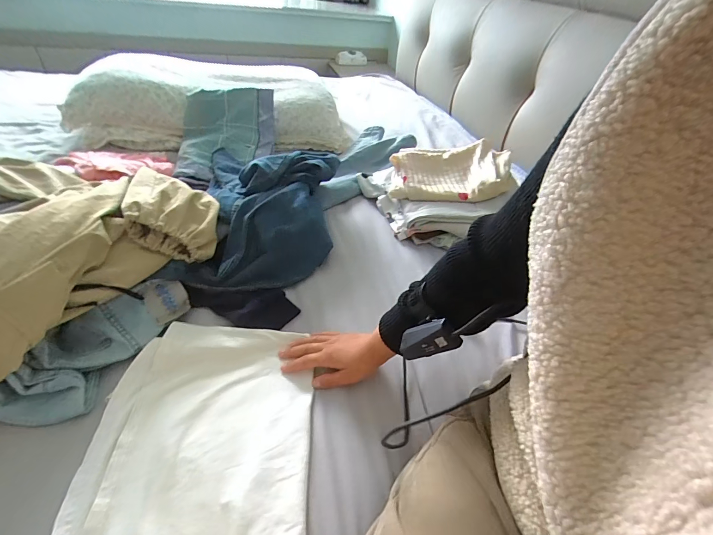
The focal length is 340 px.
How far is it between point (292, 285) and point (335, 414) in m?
0.26

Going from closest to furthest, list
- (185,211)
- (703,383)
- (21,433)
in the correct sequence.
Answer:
1. (703,383)
2. (21,433)
3. (185,211)

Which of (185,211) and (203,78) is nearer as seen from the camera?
(185,211)

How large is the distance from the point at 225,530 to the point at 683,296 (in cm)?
44.2

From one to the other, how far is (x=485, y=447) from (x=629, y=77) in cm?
33.1

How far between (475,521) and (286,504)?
0.661 ft

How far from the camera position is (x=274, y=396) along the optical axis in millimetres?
481

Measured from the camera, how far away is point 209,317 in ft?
1.86

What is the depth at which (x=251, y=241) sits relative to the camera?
0.61 m

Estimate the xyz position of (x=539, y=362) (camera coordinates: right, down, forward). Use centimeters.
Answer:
(9.8, 5.1, 18.3)

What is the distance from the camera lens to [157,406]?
0.45m

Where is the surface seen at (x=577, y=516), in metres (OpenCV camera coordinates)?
(0.107, 0.121, 0.166)

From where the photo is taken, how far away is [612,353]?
165mm

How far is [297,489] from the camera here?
0.39m

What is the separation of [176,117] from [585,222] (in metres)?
1.08

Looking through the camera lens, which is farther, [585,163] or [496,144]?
[496,144]

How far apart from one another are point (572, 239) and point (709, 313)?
0.06m

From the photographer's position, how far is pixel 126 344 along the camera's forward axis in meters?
0.51

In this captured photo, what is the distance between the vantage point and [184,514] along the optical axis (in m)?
0.37

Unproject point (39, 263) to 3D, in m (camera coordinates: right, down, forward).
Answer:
(-0.392, -0.005, 0.422)

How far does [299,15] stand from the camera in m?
1.90

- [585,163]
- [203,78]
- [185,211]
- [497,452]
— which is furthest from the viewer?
[203,78]
